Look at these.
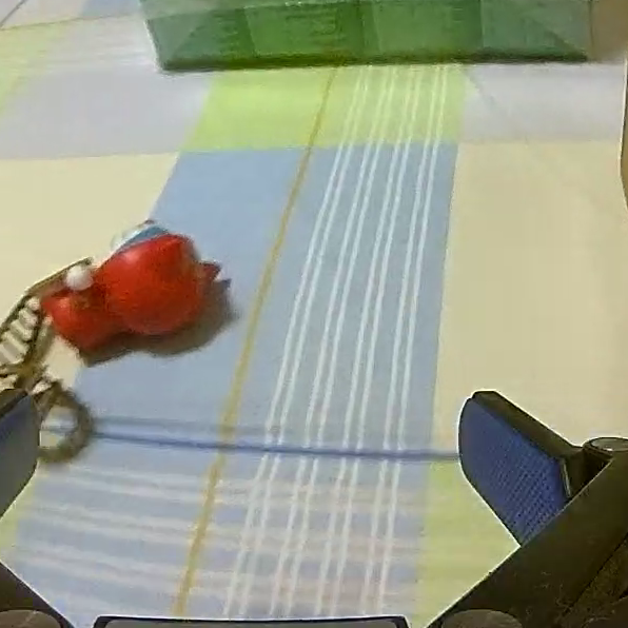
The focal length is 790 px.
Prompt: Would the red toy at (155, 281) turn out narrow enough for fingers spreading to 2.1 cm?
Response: No

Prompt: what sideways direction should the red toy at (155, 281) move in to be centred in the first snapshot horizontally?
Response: right

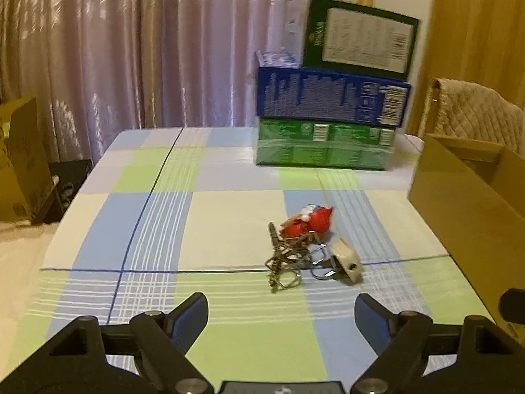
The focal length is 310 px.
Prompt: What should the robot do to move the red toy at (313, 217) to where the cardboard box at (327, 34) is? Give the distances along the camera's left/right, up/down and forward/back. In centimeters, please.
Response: right by 3.3 / up by 29.8 / forward by 3.6

